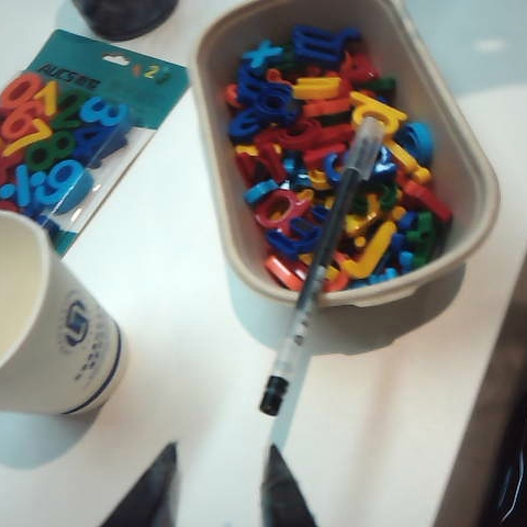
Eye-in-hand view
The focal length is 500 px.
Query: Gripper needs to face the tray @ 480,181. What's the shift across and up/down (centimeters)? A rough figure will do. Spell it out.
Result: Right nine centimetres; up one centimetre
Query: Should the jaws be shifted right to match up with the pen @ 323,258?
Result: Yep
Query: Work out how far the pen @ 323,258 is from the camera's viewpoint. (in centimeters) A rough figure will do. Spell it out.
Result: Nineteen centimetres
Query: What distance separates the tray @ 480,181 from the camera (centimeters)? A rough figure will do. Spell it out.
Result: Twenty centimetres
